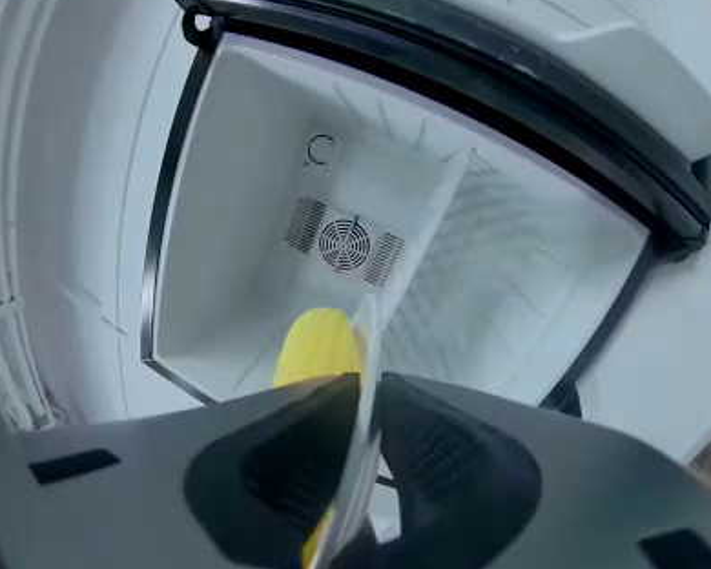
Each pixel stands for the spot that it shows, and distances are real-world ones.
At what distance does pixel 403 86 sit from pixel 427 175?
0.219m

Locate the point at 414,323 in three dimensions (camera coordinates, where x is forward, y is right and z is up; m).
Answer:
(0.465, 0.099, -0.068)

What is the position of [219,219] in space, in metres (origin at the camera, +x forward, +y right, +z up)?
(0.313, -0.167, 0.075)

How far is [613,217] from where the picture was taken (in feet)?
0.577

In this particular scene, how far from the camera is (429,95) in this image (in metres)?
0.167

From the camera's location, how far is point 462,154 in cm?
22.7

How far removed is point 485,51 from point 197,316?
0.424 metres

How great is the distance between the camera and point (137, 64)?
2.453 feet

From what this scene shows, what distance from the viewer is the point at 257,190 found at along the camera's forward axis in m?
0.355

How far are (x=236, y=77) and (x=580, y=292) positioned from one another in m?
0.398

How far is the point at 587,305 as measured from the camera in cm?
21.9

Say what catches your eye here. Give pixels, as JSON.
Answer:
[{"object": "corn", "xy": [314, 349]}]

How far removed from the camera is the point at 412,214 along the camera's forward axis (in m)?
0.400

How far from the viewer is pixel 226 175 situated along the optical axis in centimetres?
28.1

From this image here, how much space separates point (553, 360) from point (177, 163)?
0.411 metres

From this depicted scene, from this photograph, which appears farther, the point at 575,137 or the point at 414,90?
the point at 414,90

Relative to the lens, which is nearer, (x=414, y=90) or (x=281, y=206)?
(x=414, y=90)
